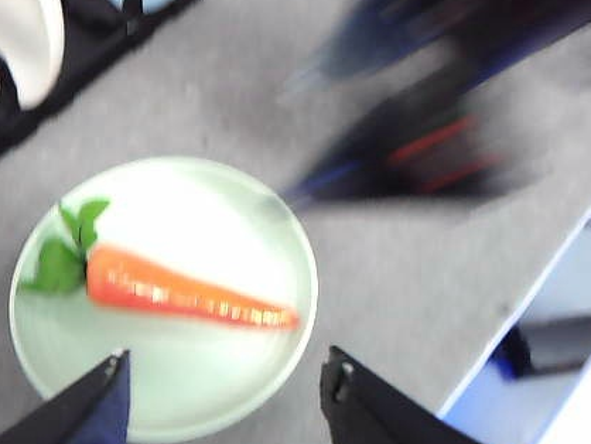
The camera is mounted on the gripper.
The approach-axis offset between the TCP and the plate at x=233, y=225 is 32 centimetres.
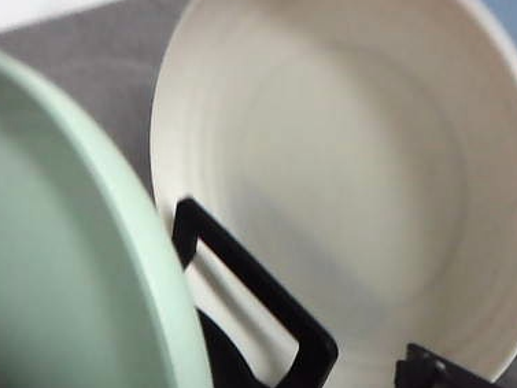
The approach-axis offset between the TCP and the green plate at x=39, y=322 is 7 centimetres.
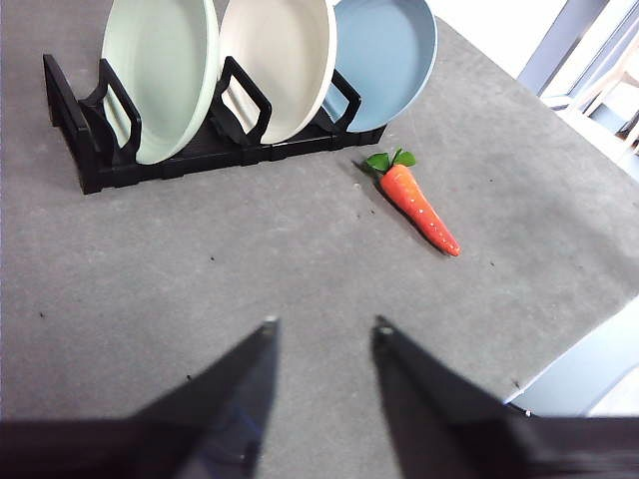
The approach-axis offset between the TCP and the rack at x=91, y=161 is 30 centimetres.
